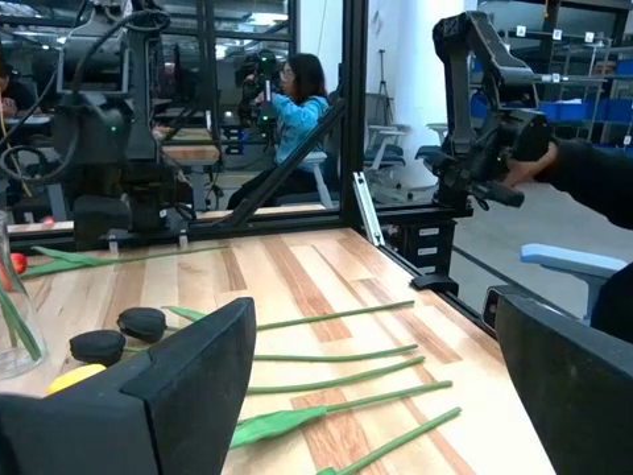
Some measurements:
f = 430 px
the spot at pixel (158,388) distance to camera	0.063 m
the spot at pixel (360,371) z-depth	0.426 m
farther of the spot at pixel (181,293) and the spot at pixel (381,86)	The spot at pixel (381,86)
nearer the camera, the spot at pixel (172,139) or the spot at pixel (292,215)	The spot at pixel (292,215)
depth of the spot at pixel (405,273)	0.660 m
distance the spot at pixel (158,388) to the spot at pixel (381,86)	4.361 m
